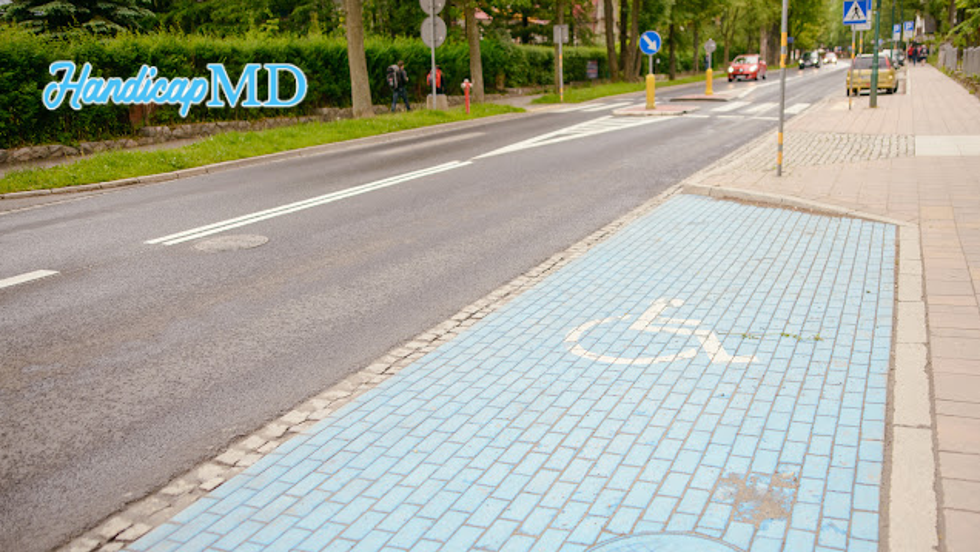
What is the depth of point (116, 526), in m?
4.074
